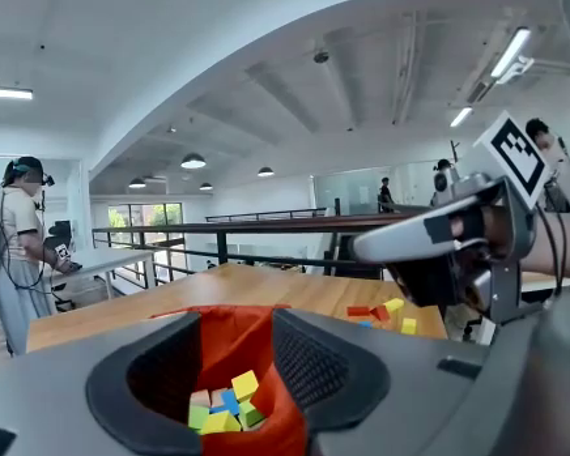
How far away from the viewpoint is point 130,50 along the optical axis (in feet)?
5.04

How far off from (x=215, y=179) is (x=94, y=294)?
5207 mm

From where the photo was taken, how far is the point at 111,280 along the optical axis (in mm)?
2306

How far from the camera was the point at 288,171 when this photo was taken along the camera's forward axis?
5937mm

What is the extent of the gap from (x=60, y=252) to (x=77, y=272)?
0.864 feet

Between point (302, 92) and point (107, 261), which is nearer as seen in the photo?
point (107, 261)

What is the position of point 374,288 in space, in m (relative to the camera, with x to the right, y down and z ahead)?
(0.327, 0.215, 0.700)

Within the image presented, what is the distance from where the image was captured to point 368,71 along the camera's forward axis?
3098mm

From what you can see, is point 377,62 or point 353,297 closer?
point 353,297

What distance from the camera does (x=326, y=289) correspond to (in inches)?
28.49

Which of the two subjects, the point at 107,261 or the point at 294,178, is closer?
the point at 107,261

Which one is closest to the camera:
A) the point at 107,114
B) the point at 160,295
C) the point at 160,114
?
the point at 160,295

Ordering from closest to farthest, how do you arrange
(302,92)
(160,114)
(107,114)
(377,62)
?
1. (160,114)
2. (107,114)
3. (377,62)
4. (302,92)

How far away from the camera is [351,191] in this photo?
5.49 metres

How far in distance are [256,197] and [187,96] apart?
4980mm

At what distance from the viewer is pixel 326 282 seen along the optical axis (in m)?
0.78

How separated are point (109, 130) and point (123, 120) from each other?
615 millimetres

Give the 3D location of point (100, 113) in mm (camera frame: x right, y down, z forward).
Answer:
(-3091, -2035, 2106)

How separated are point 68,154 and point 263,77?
3.84 m

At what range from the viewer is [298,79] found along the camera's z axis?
10.393ft

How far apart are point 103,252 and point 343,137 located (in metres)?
5.96

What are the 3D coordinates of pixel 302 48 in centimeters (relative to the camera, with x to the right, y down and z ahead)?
(42.0, -269.1, 239.0)

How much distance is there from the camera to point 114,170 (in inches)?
158.02
